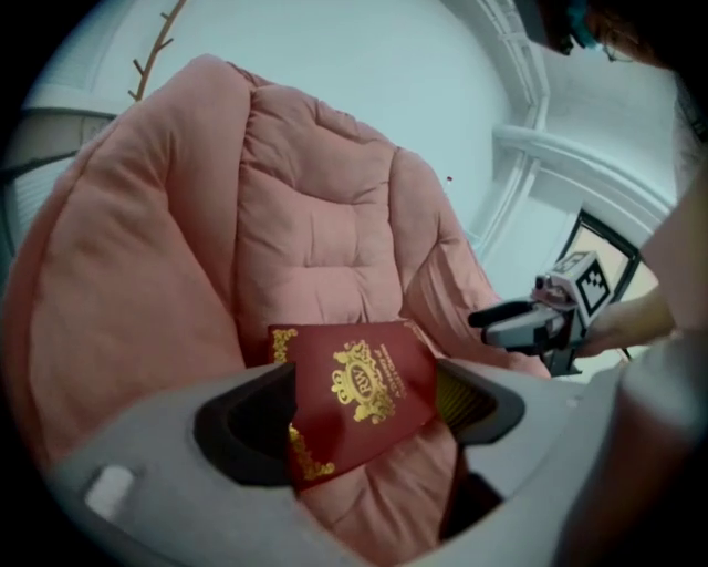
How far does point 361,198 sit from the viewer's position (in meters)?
0.378

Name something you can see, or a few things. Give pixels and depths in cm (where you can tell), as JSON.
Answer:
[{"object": "book", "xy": [366, 377]}, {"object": "pink chair", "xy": [310, 222], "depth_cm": 29.7}]

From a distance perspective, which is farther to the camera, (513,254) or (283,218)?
(513,254)

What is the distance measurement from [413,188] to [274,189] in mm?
346

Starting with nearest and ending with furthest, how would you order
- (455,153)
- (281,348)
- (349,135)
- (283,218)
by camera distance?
(281,348), (283,218), (349,135), (455,153)

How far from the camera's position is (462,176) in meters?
1.469

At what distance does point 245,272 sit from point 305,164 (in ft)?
0.743

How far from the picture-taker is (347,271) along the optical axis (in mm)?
365

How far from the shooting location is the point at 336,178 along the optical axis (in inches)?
12.63

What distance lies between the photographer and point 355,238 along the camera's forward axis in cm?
36.2

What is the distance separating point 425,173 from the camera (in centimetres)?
41.4

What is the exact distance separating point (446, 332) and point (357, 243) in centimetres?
28.2

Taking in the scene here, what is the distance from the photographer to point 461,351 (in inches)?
12.50

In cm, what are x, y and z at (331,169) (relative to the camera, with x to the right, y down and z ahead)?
(-5.8, -23.1, 30.4)

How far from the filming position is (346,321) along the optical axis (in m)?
0.321

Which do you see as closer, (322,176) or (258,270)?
(258,270)

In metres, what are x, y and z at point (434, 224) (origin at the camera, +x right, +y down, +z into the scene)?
(0.193, -0.148, 0.396)

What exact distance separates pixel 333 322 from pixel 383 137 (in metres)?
0.480
